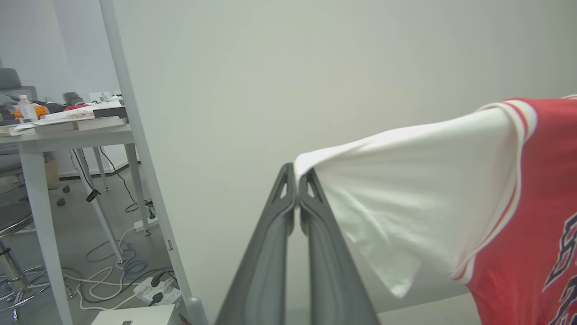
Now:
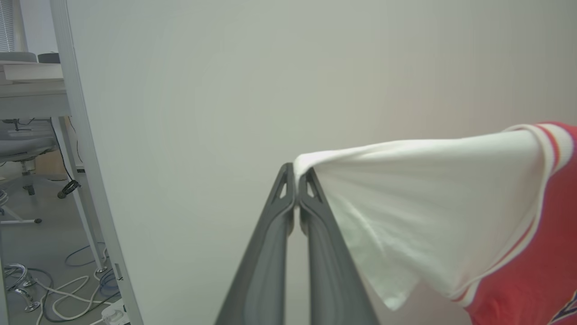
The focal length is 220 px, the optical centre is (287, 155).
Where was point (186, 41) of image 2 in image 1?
[207, 115]
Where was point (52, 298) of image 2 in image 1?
[86, 286]
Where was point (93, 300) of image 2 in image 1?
[123, 283]
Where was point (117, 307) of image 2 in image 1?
[146, 284]
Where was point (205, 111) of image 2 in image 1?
[220, 151]
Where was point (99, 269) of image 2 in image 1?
[119, 260]
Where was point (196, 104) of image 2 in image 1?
[215, 147]
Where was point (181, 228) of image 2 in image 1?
[210, 215]
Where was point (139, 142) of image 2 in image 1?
[182, 170]
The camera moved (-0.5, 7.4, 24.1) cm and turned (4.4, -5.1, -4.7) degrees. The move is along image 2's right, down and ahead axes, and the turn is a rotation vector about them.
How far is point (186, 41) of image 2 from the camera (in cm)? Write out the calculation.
Match in image 1: (207, 115)
Lens distortion: small
With the camera's turn undone = (207, 115) rotated by (-4.4, 5.1, 4.7) degrees = (232, 128)
Disparity in y = 128 − 41 = 87 px
Pixels from centre = 128 − 155 = -27 px
Depth = (focal length × move down − pixels from centre × move ahead) ÷ disparity = (220 × 7.4 − (-27) × 24.1) ÷ 87 = (1628 − (-650.7)) ÷ 87 = 2278.7 ÷ 87 = 26.2 cm
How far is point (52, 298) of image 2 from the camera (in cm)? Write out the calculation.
Match in image 1: (86, 286)
Lens distortion: too large to triangulate
Depth ≈ 77.8 cm
